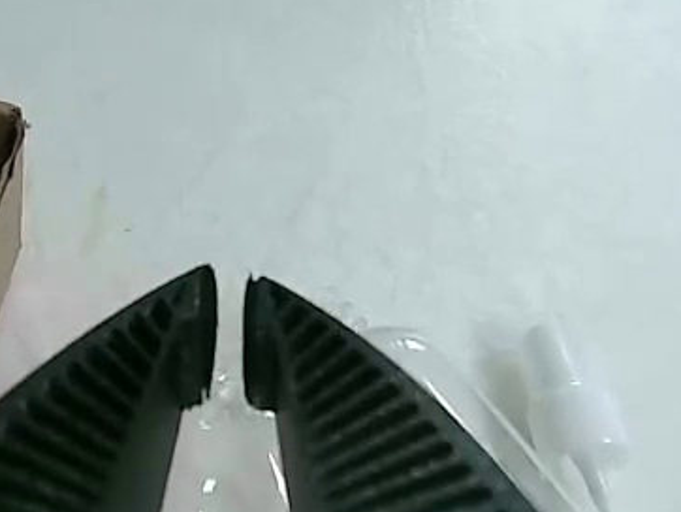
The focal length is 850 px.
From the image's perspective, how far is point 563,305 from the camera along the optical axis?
0.292m

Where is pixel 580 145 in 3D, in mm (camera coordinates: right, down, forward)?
(97, -45, 354)

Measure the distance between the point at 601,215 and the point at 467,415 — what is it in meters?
0.115

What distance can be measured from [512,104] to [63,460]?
0.299 meters

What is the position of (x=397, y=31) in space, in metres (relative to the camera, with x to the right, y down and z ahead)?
(0.026, -0.100, 0.375)

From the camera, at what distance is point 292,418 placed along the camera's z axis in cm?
10.9

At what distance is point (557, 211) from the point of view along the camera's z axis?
32.3 cm

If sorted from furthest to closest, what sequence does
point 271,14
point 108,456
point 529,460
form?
1. point 271,14
2. point 529,460
3. point 108,456

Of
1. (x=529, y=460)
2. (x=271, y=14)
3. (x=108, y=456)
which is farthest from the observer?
(x=271, y=14)

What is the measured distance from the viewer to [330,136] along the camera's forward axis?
0.316m

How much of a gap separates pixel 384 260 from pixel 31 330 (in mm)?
115

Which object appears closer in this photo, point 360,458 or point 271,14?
point 360,458

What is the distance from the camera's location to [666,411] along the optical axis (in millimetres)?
274

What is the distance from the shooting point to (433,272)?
0.285 m

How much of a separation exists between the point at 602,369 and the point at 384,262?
0.075 m

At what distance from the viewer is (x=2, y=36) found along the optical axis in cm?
30.3

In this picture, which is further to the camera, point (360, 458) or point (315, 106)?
point (315, 106)

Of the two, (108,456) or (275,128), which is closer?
(108,456)

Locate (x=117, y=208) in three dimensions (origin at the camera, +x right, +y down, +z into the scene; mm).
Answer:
(-71, -15, 265)

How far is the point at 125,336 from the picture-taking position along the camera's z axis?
11.8 cm

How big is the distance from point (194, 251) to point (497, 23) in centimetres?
21.2

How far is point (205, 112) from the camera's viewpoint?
1.006 ft

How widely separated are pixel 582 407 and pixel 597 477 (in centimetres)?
2.0
